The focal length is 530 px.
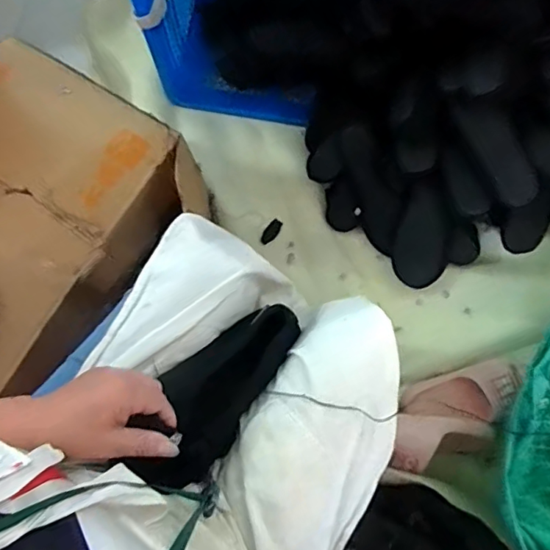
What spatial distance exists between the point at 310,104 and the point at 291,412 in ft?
2.295

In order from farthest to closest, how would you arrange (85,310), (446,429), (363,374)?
(446,429) > (85,310) > (363,374)

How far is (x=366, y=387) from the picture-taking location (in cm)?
56.5

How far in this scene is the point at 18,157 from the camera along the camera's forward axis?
75.0cm

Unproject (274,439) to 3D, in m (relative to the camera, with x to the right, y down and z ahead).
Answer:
(0.000, 0.169, 0.546)

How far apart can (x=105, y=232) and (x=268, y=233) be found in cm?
35.2

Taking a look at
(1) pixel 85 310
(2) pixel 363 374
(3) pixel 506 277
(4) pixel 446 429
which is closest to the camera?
(2) pixel 363 374

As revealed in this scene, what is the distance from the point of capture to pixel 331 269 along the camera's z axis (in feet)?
3.355

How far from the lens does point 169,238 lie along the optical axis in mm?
584

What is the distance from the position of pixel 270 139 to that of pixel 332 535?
29.63 inches

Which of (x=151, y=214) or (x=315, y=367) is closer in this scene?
(x=315, y=367)

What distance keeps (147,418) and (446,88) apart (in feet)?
2.129

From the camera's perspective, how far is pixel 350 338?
0.581m

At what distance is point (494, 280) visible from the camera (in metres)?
1.005

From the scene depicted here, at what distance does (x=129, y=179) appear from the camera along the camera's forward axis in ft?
2.497

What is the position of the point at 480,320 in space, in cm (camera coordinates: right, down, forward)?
(38.3, 8.4, 99.3)

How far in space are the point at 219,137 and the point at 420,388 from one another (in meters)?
0.619

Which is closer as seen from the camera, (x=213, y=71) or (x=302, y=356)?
(x=302, y=356)

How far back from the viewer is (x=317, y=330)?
1.943 ft

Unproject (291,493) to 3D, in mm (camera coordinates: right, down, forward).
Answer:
(17, 219, 534)

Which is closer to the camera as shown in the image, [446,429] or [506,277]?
[446,429]

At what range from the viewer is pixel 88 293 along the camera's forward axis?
2.507ft

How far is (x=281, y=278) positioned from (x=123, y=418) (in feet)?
0.828
